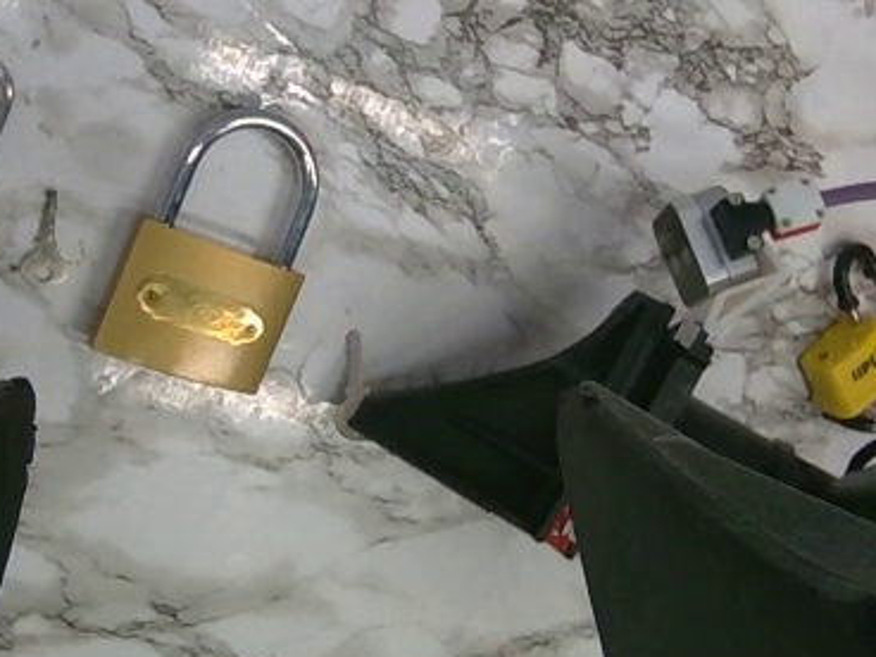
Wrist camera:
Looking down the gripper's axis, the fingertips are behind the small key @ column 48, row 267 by 5.0 in.
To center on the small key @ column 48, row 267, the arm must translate left.
